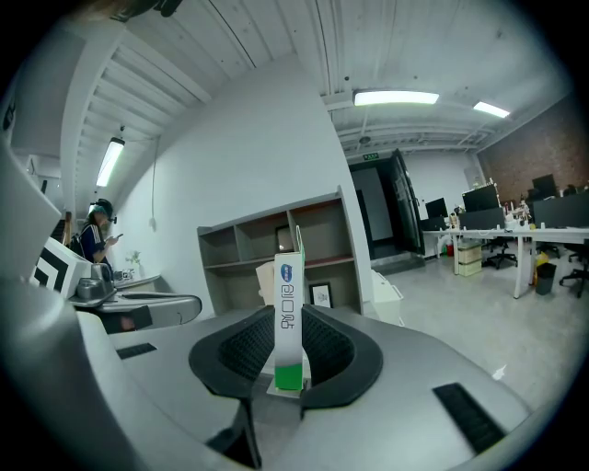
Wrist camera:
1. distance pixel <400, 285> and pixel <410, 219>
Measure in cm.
Roughly 141.9 cm.
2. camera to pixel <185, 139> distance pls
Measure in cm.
Roughly 100.3 cm.
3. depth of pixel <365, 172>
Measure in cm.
Roughly 319.7 cm.
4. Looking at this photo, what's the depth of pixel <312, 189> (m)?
Roughly 0.730 m.
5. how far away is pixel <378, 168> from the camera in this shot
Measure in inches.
Roughly 118.0 in.
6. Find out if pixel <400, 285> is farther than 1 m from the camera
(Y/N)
Y.
